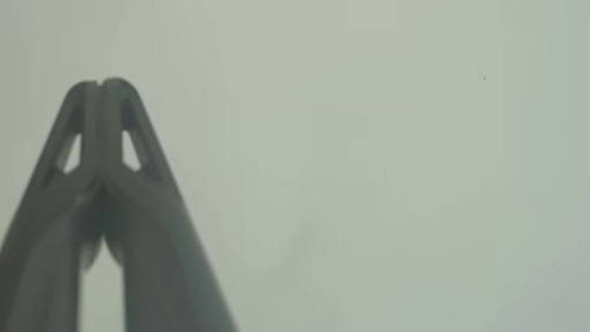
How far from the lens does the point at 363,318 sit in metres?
1.214

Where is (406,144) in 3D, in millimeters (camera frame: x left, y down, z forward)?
(-154, -35, 892)

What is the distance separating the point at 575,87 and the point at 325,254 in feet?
1.491

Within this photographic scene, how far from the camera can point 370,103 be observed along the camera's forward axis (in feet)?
2.700

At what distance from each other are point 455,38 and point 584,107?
0.239 metres

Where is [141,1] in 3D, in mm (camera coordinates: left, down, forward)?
(177, -195, 642)

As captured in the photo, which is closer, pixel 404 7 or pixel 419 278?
pixel 404 7

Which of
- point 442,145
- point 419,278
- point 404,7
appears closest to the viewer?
point 404,7

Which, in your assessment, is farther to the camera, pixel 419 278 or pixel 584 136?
pixel 419 278

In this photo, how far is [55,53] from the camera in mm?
672

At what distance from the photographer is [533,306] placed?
125.0cm

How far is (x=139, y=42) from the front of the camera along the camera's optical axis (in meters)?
0.686

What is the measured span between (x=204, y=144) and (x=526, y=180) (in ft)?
1.622

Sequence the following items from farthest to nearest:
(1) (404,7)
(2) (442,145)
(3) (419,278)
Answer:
(3) (419,278) → (2) (442,145) → (1) (404,7)

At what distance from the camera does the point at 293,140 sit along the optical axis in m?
0.855

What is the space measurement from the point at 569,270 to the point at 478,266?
169 millimetres

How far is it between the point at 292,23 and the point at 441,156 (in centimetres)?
33.4

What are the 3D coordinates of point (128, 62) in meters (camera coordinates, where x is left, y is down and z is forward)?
(0.210, -0.131, 0.705)

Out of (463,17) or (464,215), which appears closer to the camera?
(463,17)

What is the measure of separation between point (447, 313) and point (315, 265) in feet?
1.000

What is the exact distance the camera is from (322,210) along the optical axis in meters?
0.972

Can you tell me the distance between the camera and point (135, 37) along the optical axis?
67.8 cm

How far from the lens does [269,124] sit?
0.825 meters
